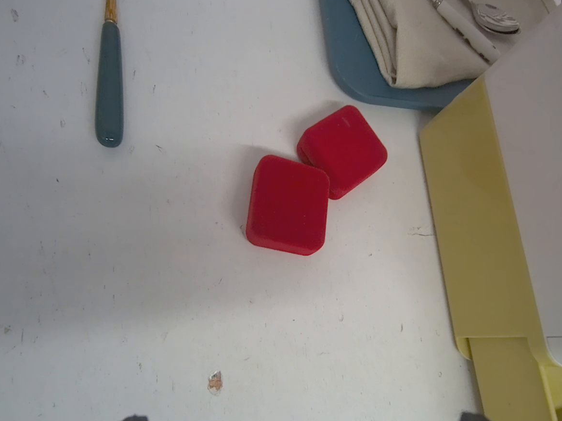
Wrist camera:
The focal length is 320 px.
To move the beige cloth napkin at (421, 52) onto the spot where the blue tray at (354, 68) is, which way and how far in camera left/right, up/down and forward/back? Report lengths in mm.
64 left / 17 down / 5 back
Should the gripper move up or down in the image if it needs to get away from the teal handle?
down
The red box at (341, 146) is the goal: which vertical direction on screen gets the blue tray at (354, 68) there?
down
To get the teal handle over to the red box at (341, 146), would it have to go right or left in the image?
right
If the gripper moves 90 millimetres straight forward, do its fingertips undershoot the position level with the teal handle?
yes
